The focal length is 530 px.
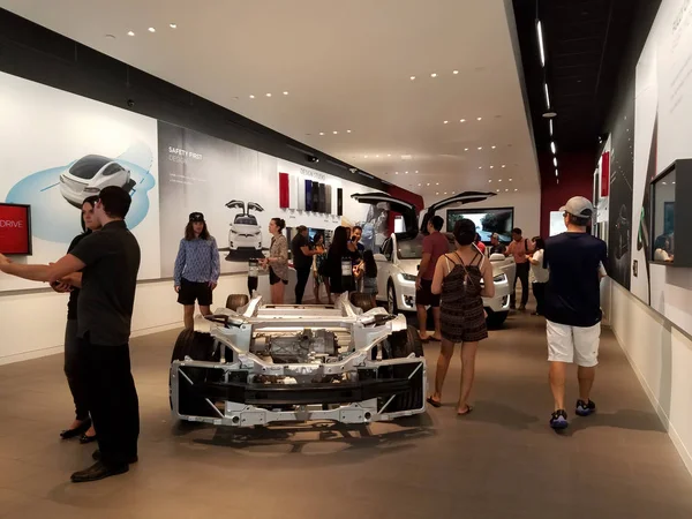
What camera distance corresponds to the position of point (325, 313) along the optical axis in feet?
14.0

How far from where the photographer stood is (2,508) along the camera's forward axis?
2.63 metres

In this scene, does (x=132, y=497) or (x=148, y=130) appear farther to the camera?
(x=148, y=130)

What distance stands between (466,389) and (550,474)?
1066 mm

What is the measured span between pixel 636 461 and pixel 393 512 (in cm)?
165

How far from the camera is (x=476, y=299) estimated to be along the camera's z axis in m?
4.04

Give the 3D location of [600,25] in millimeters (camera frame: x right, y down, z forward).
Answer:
(3618, -3322, 7531)

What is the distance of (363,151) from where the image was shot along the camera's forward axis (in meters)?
12.4

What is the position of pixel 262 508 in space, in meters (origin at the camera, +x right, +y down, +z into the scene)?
(-0.41, 1.23, 2.62)

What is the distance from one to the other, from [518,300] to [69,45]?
33.3ft

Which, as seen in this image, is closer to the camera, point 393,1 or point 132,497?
point 132,497

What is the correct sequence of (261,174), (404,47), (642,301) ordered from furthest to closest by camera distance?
(261,174) > (404,47) > (642,301)

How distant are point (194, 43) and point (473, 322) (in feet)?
14.8

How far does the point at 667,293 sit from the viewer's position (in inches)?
149

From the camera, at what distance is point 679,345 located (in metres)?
3.47

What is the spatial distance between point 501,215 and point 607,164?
1394 centimetres

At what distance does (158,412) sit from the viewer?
4.12 metres

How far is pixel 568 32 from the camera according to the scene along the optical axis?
7.90m

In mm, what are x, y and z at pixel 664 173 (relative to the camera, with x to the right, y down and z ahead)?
(2009, -541, 3336)

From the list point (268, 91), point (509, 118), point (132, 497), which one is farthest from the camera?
point (509, 118)

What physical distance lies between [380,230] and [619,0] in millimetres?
14682

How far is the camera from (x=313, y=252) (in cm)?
985

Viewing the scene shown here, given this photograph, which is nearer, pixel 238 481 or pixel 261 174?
pixel 238 481
